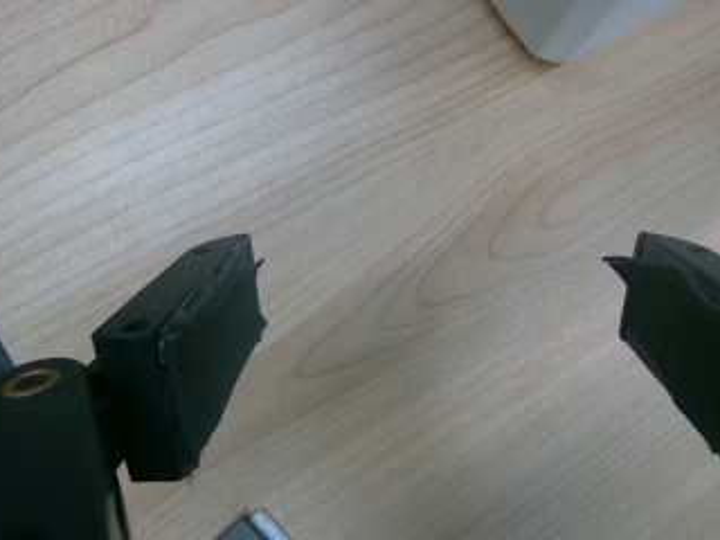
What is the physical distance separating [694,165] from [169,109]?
0.625 ft

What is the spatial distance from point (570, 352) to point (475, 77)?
10.4 cm

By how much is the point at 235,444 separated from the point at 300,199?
0.271 ft

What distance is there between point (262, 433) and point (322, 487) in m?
0.026

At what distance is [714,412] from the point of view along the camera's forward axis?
7.3 cm

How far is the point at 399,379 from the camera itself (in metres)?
0.163

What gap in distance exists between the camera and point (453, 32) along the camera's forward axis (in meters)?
0.176

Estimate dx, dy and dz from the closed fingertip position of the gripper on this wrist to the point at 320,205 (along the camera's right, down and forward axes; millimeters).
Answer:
(-28, -17, 62)

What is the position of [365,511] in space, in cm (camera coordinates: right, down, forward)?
(0.2, 7.9, 15.8)

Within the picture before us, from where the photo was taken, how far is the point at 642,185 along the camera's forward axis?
171 millimetres

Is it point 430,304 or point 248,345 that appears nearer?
point 248,345

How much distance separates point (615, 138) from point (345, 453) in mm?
148

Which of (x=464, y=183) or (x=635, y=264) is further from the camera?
(x=464, y=183)

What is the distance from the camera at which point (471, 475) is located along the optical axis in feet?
0.525

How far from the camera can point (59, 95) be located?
0.171m

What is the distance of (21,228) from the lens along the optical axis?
0.166m

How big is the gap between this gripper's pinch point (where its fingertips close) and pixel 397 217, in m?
0.063

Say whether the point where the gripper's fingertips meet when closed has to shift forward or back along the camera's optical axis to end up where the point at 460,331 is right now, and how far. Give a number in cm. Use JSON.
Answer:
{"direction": "forward", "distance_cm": 5.8}

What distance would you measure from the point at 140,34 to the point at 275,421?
5.46 inches

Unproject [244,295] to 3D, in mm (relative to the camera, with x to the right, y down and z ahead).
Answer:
(-23, 5, 101)

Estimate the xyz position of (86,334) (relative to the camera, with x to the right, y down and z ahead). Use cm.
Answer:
(-8.6, 2.0, 16.3)

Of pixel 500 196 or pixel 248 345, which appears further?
pixel 500 196

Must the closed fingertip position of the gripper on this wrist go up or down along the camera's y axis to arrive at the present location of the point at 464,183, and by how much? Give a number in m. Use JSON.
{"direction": "up", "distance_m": 0.026}

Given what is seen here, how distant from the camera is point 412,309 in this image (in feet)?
0.543

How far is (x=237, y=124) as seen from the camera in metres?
0.171
